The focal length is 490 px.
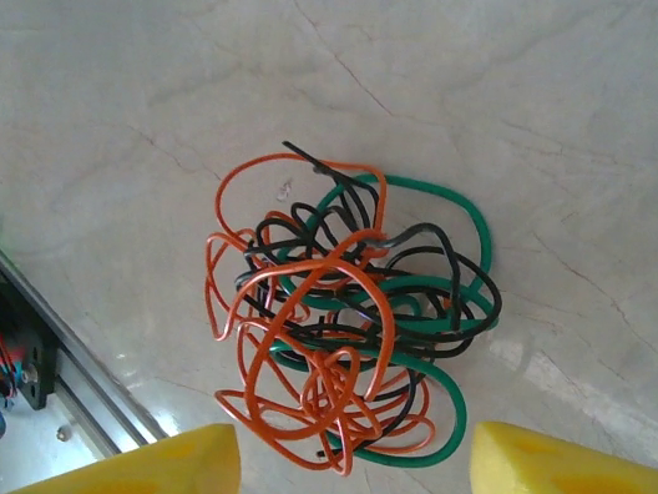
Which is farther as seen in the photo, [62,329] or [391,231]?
[62,329]

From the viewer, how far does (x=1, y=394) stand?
0.401 m

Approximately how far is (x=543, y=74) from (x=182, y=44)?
15.4cm

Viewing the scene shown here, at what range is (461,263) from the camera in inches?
5.82

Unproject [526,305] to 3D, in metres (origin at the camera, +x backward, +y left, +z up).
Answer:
(-0.138, -0.057, -0.017)

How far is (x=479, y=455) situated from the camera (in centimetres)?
8.5

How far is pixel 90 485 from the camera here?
71 mm

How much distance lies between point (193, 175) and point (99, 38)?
98mm

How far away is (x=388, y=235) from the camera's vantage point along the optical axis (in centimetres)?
16.3

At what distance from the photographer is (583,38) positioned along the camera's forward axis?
0.395ft

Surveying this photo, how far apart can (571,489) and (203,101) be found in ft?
0.638

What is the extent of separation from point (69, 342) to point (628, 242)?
336mm

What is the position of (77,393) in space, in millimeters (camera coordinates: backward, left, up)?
(-336, 172, -101)

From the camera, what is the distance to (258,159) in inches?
7.66

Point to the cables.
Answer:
(352, 324)

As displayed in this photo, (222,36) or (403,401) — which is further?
(222,36)

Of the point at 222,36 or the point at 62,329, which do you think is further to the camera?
the point at 62,329

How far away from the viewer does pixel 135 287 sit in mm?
267
